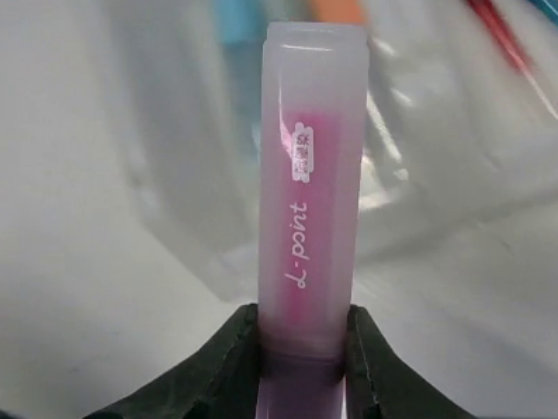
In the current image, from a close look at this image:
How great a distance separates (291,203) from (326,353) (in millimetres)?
37

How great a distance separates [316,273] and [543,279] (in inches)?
6.41

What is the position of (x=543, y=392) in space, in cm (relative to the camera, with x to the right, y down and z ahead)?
(12.1, 8.4, 23.8)

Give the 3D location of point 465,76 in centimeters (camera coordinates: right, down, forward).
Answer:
(8.7, -6.2, 25.5)

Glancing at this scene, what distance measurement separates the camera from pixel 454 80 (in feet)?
0.619

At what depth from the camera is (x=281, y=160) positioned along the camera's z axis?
12.3 cm

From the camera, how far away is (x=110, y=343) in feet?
1.063

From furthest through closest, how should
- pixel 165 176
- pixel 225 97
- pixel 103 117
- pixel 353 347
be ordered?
pixel 103 117
pixel 225 97
pixel 165 176
pixel 353 347

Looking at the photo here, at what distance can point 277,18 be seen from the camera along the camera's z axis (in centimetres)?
29.6

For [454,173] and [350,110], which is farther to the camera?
[454,173]

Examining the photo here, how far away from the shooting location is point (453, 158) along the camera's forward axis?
0.663 ft

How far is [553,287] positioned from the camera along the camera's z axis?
240 millimetres

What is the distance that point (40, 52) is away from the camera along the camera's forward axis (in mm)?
354

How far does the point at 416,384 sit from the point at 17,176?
328mm

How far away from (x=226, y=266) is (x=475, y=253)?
11.6 centimetres

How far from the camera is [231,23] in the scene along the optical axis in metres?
0.287

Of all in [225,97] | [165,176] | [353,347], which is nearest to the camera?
[353,347]

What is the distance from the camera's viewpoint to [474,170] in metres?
0.207

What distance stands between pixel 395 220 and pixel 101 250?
0.174 m

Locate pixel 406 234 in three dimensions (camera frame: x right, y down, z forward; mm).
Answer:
(61, 12, 260)

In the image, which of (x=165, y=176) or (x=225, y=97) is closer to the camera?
(x=165, y=176)

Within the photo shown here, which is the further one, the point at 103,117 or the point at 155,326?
the point at 103,117

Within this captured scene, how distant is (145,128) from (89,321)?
0.149 m
